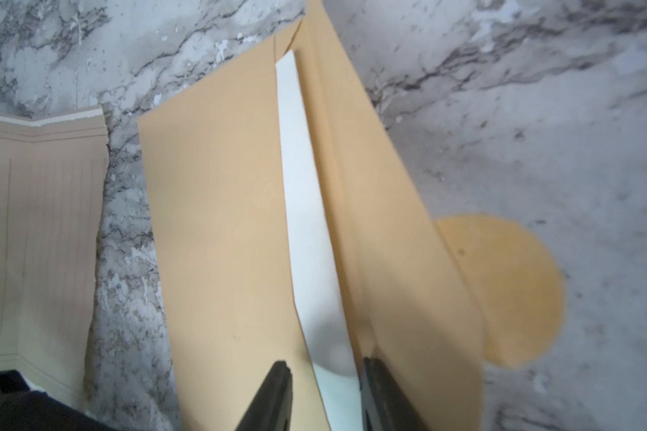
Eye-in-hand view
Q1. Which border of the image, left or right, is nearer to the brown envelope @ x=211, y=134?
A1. left

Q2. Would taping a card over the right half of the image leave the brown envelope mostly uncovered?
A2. yes

